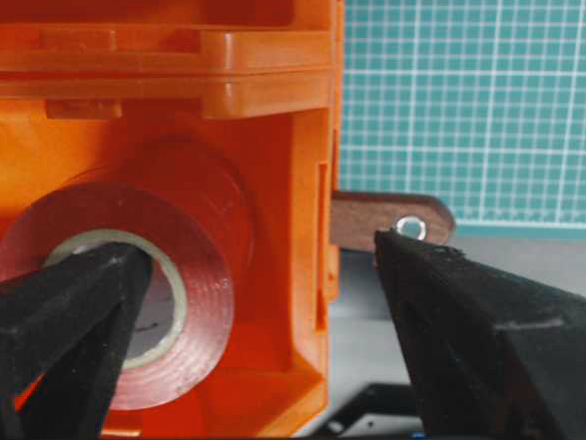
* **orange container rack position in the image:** x=268, y=52
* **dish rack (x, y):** Not found.
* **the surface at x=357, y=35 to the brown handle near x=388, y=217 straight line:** 19.6 centimeters.
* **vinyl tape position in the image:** x=192, y=284
